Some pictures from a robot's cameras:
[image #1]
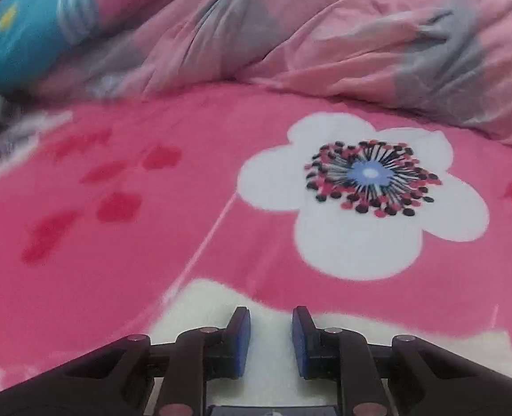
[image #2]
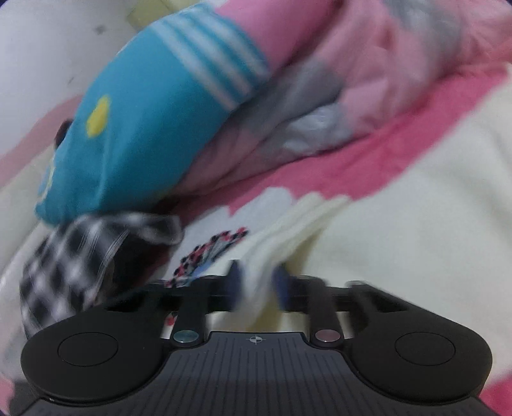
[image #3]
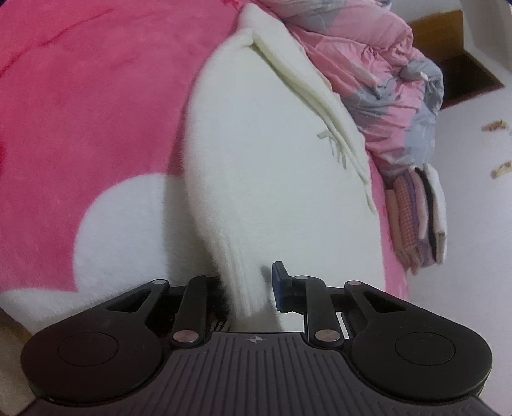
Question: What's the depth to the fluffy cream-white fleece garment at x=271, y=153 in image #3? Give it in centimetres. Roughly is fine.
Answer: 21

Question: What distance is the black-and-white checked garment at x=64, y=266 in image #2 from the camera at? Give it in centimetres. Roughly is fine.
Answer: 24

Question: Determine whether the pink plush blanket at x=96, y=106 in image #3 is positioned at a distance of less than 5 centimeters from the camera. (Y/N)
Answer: N.

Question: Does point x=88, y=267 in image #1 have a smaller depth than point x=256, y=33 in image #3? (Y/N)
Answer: Y.

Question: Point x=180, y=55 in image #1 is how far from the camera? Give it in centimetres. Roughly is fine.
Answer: 45

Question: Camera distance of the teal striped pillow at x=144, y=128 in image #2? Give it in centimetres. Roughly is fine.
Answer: 25

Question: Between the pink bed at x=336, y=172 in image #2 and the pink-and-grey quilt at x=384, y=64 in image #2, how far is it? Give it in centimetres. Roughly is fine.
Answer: 14

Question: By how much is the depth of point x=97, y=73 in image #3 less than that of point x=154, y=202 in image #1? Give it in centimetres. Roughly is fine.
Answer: 18

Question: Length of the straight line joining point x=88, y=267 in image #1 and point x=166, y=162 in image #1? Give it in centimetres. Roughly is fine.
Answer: 15

